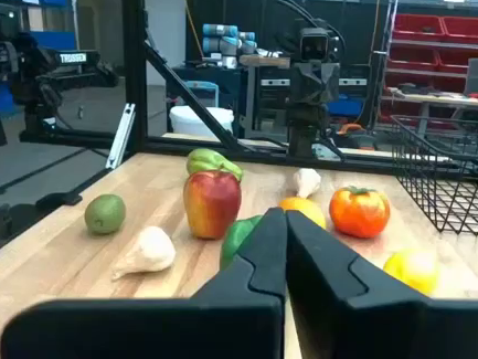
For my lab report, what is the width of the tomato at (359, 206)? (in mm) Digits only.
76

